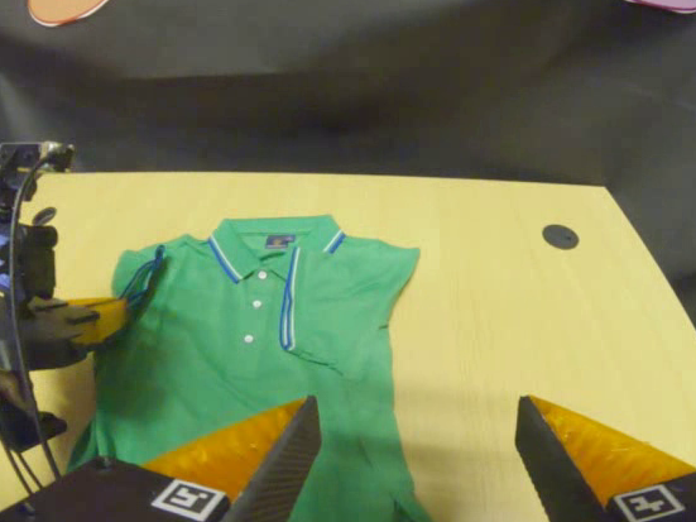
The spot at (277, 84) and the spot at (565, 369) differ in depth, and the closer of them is the spot at (565, 369).
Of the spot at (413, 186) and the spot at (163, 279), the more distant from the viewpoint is the spot at (413, 186).
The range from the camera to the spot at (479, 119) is 21.5 in.
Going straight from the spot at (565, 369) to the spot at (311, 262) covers 12.3 in.
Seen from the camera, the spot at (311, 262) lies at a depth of 18.7 in.
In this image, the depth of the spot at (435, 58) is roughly 19.0 in.
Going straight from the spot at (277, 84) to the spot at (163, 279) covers 14.1 in.
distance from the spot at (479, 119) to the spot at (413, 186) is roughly 6.2 in
